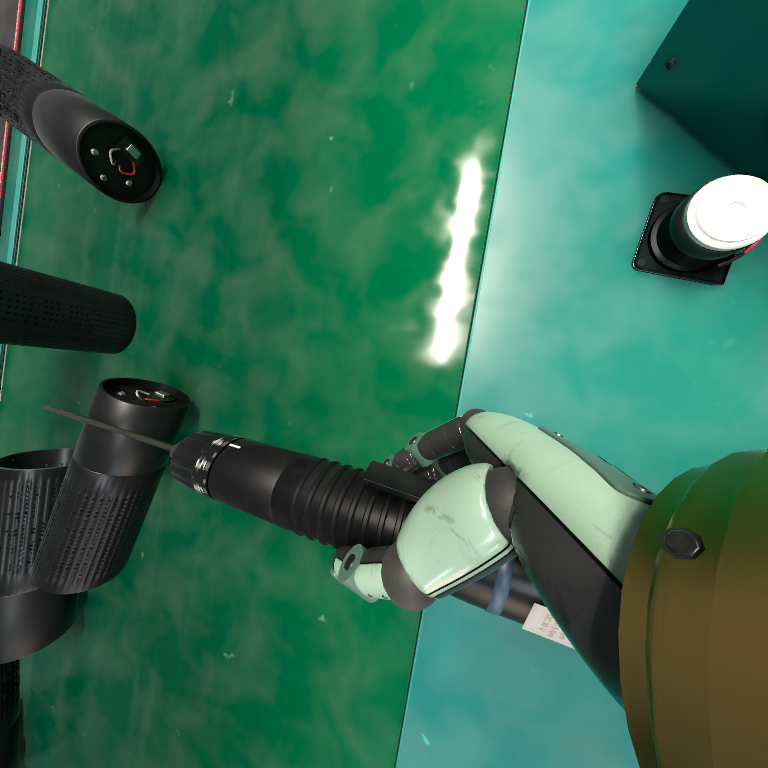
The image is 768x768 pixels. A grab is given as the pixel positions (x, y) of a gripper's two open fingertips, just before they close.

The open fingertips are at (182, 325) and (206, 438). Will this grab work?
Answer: No

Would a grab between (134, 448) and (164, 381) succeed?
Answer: Yes

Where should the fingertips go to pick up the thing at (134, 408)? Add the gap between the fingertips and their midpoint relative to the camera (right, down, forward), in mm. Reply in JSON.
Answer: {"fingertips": [[126, 443], [161, 377]], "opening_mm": 64, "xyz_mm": [-191, 22, 221]}

